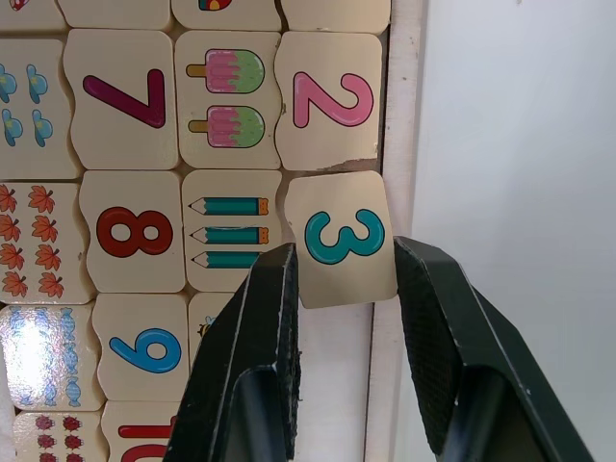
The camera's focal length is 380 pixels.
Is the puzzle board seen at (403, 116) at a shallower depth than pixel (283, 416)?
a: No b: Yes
a
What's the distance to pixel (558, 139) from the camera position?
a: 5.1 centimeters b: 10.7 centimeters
b
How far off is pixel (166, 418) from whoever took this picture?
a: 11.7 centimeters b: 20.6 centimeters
a
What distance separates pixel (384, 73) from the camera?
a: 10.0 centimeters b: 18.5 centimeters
a
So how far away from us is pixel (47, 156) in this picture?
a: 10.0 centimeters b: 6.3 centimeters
a
